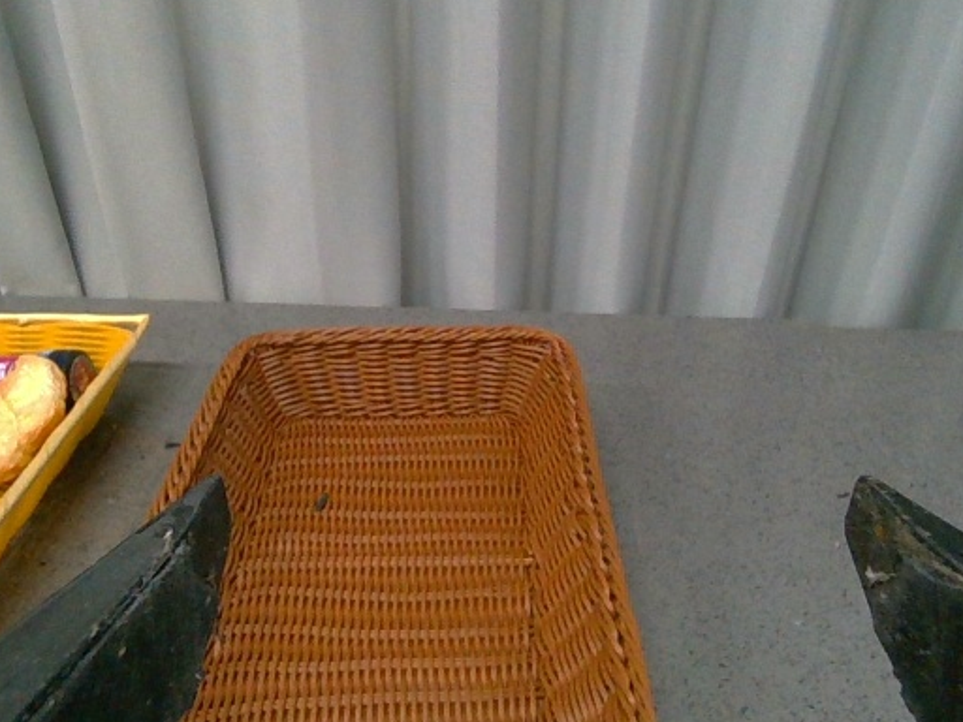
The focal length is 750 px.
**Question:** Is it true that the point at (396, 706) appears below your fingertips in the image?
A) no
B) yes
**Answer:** B

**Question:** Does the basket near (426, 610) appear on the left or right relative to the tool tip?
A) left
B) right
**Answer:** A

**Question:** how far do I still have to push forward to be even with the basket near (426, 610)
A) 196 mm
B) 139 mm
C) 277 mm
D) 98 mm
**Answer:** A

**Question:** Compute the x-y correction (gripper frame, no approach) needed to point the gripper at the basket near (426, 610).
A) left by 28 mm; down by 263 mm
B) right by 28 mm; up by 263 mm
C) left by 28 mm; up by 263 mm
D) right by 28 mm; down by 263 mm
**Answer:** A

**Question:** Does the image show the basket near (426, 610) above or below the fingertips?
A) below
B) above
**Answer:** A

